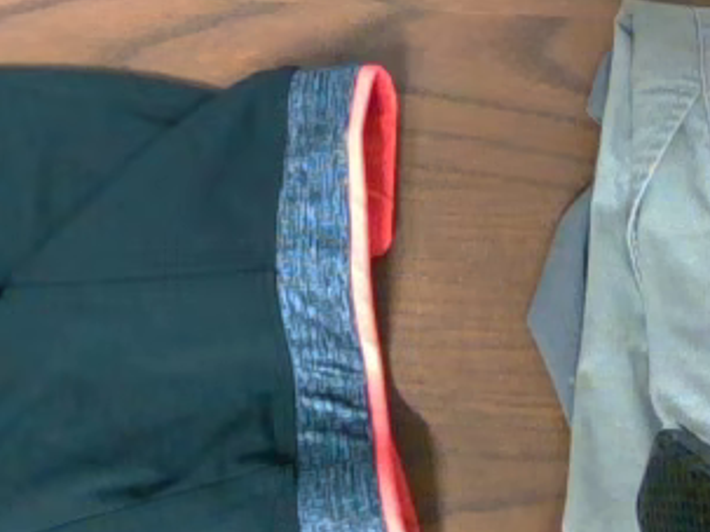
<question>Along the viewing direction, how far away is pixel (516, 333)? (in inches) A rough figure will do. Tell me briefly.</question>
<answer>Somewhere near 15 inches.</answer>
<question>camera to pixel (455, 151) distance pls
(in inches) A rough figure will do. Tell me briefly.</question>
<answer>16 inches or so.</answer>
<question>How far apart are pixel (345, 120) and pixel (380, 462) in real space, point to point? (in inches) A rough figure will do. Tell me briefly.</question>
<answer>Somewhere around 6 inches.</answer>
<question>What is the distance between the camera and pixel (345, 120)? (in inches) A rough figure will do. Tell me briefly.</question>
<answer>Estimated at 14 inches.</answer>
